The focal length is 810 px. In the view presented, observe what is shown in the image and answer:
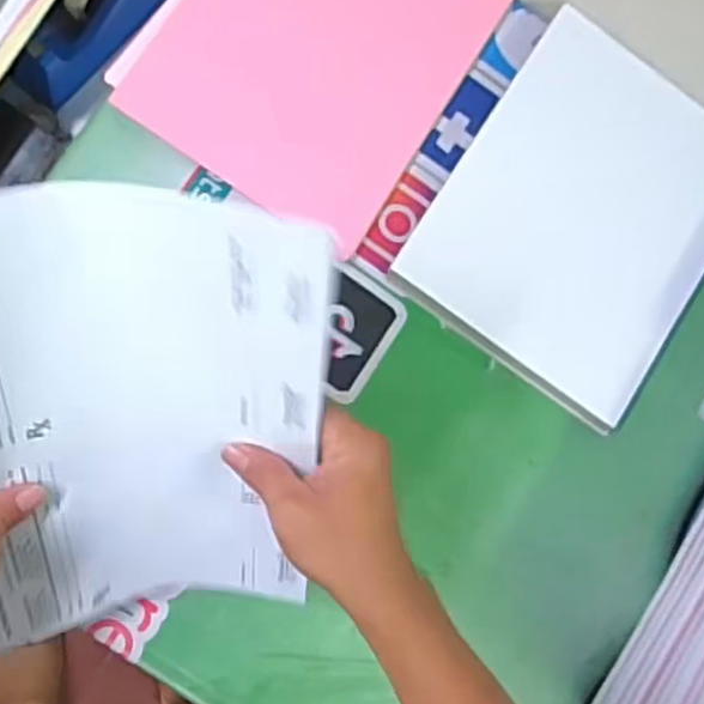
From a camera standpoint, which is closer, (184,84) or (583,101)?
(184,84)

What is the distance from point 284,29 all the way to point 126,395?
1.279 feet

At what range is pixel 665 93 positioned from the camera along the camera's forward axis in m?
0.737

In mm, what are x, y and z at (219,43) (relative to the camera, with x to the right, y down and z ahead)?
(-108, -237, 668)

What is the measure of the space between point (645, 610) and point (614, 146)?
0.370 m

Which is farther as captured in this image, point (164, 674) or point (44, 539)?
point (164, 674)

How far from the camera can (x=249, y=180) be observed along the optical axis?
642mm

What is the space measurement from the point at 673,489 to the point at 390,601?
0.369m

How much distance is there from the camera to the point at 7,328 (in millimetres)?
370

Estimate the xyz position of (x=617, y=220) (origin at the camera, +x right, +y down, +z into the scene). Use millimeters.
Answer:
(205, -98, 703)

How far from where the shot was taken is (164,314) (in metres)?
0.387

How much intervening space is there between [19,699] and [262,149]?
907 mm

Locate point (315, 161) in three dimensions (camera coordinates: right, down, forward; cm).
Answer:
(-3.3, -14.7, 67.0)

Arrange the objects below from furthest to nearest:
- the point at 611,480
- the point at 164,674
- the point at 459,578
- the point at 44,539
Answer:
the point at 611,480 > the point at 459,578 > the point at 164,674 > the point at 44,539

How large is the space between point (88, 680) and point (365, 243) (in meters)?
0.846

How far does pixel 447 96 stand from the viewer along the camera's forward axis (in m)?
0.705

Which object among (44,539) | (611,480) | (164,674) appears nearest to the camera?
(44,539)

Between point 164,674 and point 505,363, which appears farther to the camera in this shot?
point 505,363

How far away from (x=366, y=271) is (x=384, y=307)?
0.031m

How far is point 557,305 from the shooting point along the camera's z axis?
2.219ft

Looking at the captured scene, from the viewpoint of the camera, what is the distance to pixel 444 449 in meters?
0.633

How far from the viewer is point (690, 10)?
0.777 m

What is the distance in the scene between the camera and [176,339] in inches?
15.65
